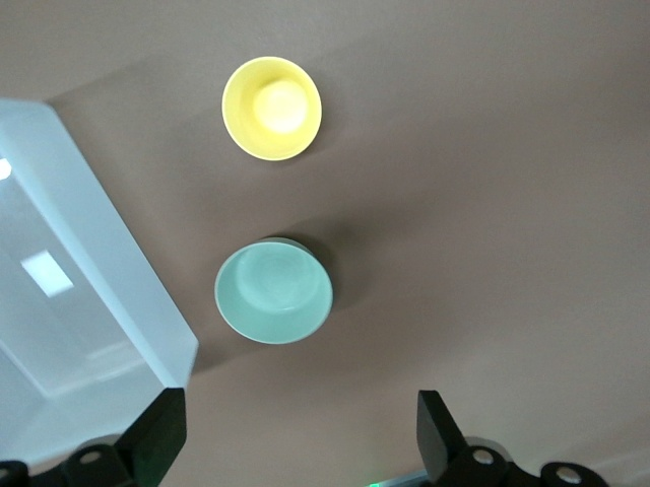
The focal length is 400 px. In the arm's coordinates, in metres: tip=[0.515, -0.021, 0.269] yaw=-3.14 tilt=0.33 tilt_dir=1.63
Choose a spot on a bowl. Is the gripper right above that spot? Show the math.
Bowl: at (271, 111)
Where the gripper would land: (312, 202)
Gap right in the image ≈ -0.035 m
Gap up in the image ≈ 0.093 m
Image right, in the arm's axes = (cos(yaw), sin(yaw)) = (cos(-3.14), sin(-3.14)) = (-1.000, -0.002)
Image up, in the arm's axes = (-sin(yaw), cos(yaw)) = (0.002, -1.000)
Move = gap right × image right + gap up × image up = -0.035 × (-1.000, -0.002) + 0.093 × (0.002, -1.000) = (0.035, -0.093) m
Goal = tip + move = (0.515, -0.021) + (0.035, -0.093) = (0.550, -0.114) m
Length of the move = √(0.035² + (-0.093)²) = 0.099 m
Lined up (within 0.02 m)? 0.099 ≥ 0.02, so no
